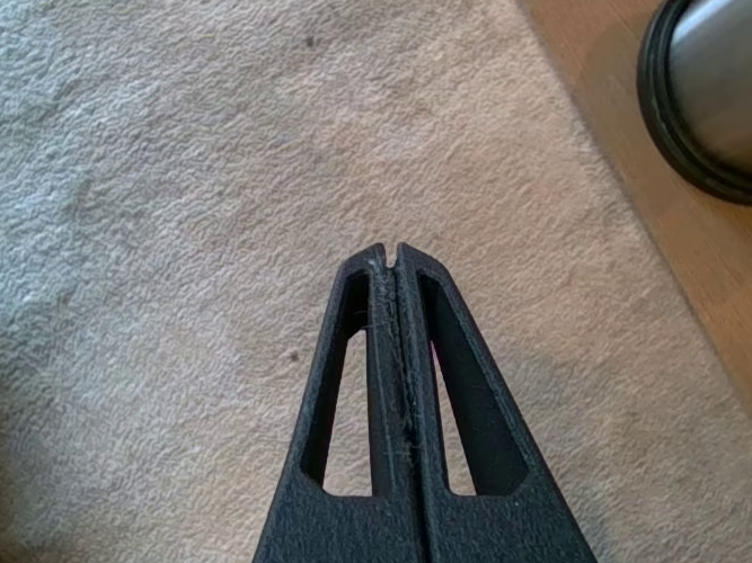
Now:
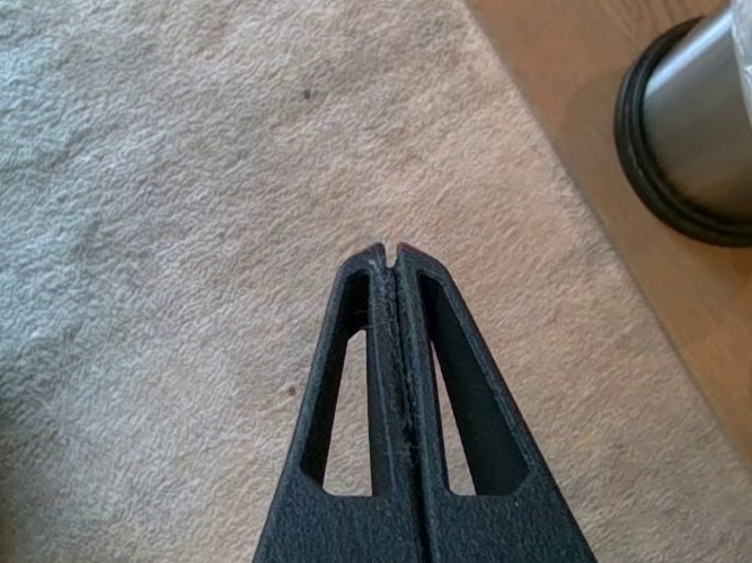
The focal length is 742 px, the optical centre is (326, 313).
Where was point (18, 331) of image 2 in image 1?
[10, 295]
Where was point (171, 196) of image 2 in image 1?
[167, 152]
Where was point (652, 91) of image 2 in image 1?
[680, 38]
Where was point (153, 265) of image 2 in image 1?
[149, 225]
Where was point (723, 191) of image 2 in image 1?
[751, 147]
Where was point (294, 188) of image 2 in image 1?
[297, 143]
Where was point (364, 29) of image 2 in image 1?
out of view
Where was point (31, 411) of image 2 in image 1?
[25, 378]
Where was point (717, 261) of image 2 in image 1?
[741, 221]
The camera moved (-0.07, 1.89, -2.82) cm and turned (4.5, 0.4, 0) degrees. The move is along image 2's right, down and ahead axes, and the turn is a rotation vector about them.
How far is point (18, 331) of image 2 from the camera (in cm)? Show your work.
In image 1: (10, 295)
Lens distortion: small
With the camera's turn undone = (10, 295) rotated by (-4.5, -0.4, 0) degrees = (3, 353)
Disparity in y = 353 - 331 = 22 px
Pixels from centre = 353 - 313 = 40 px
Depth = (focal length * move down - pixels from centre * move ahead) / disparity = (742 * 1.89 - 40 * (-2.82)) / 22 = (1402.38 - (-112.8)) / 22 = 1515.18 / 22 = 68.9 cm
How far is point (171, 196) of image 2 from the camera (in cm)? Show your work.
In image 1: (167, 152)
Lens distortion: small
With the camera's turn undone = (167, 152) rotated by (-4.5, -0.4, 0) degrees = (164, 212)
Disparity in y = 212 - 196 = 16 px
Pixels from centre = 212 - 313 = -101 px
Depth = (focal length * move down - pixels from centre * move ahead) / disparity = (742 * 1.89 - (-101) * (-2.82)) / 16 = (1402.38 - 284.82) / 16 = 1117.56 / 16 = 69.8 cm
